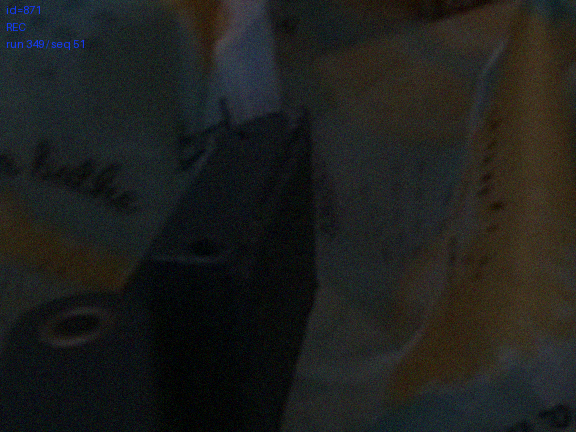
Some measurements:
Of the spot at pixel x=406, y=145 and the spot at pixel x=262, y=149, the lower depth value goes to the spot at pixel x=262, y=149.
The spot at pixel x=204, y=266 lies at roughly 7.4 centimetres from the camera.
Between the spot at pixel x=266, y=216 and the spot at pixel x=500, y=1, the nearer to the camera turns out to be the spot at pixel x=266, y=216.
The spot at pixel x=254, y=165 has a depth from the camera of 8.8 centimetres.
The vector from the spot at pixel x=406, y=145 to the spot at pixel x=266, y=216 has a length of 8.7 centimetres.
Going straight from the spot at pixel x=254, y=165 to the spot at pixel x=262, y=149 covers 0.3 centimetres.
